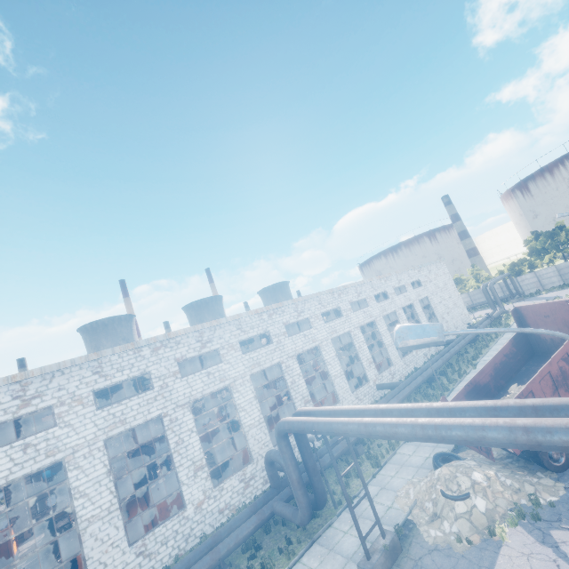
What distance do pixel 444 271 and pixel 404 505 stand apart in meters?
40.9

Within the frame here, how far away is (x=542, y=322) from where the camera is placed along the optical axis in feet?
45.5

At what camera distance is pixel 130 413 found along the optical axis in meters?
15.5

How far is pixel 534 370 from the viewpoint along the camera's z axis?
13820 millimetres

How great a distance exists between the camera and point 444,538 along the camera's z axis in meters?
10.1

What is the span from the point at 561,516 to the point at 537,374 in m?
4.68

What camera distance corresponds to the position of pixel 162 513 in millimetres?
17094

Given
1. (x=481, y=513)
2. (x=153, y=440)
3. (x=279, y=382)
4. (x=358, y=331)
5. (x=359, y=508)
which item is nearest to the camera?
(x=481, y=513)

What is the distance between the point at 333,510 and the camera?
45.3 ft

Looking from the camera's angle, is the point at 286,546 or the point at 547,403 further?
the point at 286,546

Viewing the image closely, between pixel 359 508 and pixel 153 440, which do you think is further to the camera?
pixel 153 440

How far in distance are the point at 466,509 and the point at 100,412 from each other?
17.0m

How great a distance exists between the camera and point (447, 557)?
944 cm

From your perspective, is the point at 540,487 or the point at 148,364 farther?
the point at 148,364

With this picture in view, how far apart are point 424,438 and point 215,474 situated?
67.5 ft

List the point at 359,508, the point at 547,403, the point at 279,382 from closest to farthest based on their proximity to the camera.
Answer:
the point at 547,403 → the point at 359,508 → the point at 279,382

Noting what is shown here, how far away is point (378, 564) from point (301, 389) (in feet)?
42.7

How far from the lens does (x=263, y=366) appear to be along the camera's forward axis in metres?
21.2

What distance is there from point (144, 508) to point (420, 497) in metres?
15.4

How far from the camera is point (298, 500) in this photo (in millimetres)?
12008

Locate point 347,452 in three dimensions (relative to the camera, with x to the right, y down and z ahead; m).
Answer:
(4.10, 11.03, 18.62)

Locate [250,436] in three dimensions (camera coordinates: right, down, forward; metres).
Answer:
(-2.26, 10.08, 18.81)

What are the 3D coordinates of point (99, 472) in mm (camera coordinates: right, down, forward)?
(-9122, 9253, 14000)
